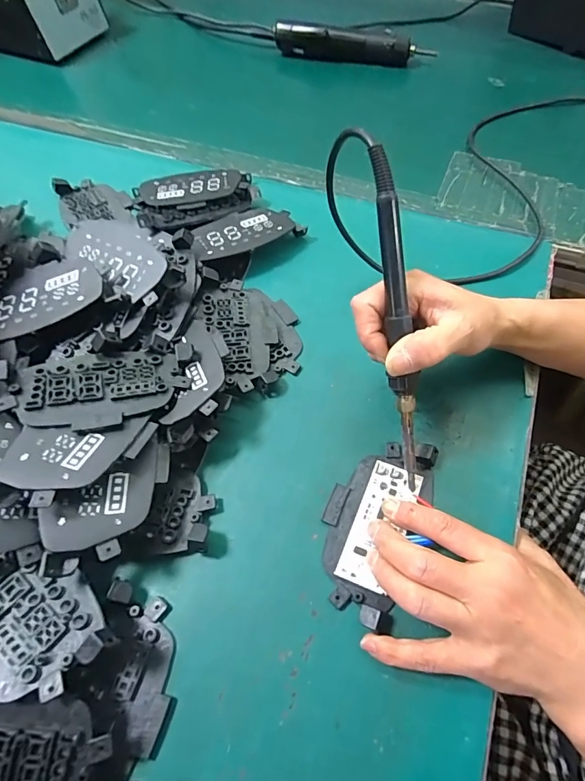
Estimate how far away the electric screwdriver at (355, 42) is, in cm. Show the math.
Opposite edges: (273, 38), (436, 54)
Physical span across the line of sight ~ 23.9 cm
Apparent span = sqrt((436 - 273)**2 + (54 - 38)**2) = 164 px
Focal length ~ 420 px
Distance = focal length * physical span / apparent span = 420 * 23.9 / 164 = 61.2 cm
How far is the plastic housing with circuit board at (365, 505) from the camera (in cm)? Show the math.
Opposite edges: (423, 443), (363, 627)
Physical span across the line of sight ~ 13.2 cm
Apparent span = sqrt((423 - 363)**2 + (627 - 443)**2) = 194 px
Distance = focal length * physical span / apparent span = 420 * 13.2 / 194 = 28.6 cm
